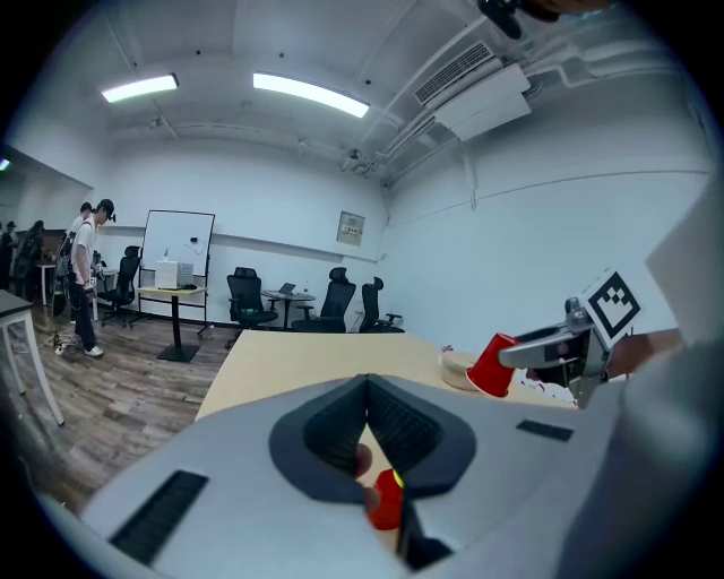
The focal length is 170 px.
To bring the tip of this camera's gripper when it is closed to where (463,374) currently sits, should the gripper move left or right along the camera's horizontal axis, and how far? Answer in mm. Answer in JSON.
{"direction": "right", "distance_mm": 321}

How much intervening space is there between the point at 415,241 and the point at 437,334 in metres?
1.326

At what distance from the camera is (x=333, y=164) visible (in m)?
2.580

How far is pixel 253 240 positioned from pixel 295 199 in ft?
3.018

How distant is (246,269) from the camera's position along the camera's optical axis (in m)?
2.237

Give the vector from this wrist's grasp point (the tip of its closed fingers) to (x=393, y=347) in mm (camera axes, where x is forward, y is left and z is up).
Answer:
(712, -149, -226)

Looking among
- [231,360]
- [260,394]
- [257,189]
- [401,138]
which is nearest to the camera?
[260,394]

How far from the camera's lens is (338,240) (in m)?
2.818

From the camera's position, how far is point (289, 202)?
94.75 inches

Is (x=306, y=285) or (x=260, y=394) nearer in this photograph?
(x=260, y=394)

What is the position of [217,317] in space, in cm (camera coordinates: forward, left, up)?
(222.2, 226.9, -40.0)

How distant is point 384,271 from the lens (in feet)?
9.930

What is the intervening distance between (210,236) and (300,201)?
144.5cm

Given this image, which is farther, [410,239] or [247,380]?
[410,239]

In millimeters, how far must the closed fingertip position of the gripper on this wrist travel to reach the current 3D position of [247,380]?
452

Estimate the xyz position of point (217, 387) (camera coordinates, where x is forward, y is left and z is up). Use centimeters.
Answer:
(31.2, 35.1, -23.4)

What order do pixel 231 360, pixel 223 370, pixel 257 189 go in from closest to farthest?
pixel 223 370
pixel 231 360
pixel 257 189

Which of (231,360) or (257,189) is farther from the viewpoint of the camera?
(257,189)

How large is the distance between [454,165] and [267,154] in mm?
2802

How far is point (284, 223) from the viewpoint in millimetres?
2427

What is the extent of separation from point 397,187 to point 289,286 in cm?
256.6

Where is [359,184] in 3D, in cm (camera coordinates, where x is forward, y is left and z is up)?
(282.7, 4.4, 196.1)

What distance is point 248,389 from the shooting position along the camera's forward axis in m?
0.345

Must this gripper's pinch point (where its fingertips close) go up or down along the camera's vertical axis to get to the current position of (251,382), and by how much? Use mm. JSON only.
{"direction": "down", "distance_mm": 187}

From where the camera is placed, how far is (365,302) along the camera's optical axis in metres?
2.145

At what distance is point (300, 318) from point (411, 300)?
1.769m

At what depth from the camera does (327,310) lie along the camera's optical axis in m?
2.159
